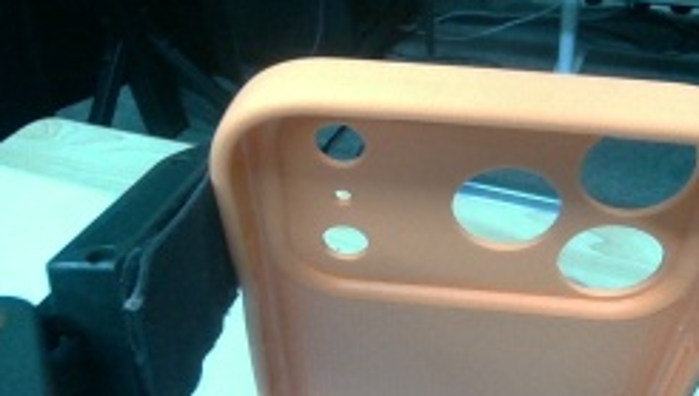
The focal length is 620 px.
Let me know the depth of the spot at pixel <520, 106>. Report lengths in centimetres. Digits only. 6.9
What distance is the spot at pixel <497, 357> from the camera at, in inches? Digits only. 3.9
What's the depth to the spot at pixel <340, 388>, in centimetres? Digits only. 11.4
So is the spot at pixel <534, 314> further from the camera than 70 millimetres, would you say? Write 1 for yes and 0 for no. 1
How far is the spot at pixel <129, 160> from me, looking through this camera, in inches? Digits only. 22.7
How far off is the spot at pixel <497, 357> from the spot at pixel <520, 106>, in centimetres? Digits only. 4.6
